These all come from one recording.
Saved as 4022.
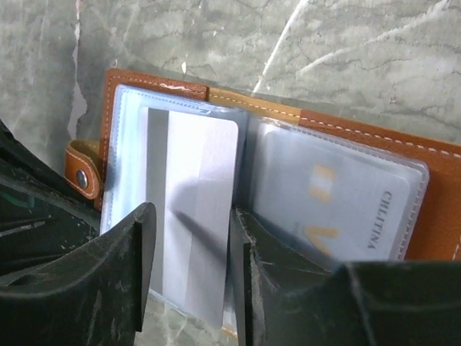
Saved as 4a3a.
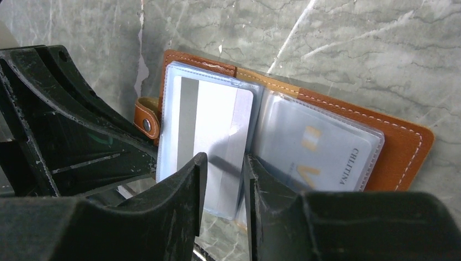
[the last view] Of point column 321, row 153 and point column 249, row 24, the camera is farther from point column 249, row 24.
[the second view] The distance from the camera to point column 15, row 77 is 138 mm.
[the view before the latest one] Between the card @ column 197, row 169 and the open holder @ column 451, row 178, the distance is 84 mm.
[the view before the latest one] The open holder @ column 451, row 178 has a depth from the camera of 107 mm.
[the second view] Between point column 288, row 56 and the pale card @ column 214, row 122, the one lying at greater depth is the pale card @ column 214, row 122.
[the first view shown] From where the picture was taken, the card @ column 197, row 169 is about 145 mm away.
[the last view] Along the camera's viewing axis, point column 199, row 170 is 118 mm out.
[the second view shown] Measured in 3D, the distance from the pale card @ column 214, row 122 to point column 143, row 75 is 96 mm.
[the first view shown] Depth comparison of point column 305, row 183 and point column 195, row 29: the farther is point column 195, row 29.
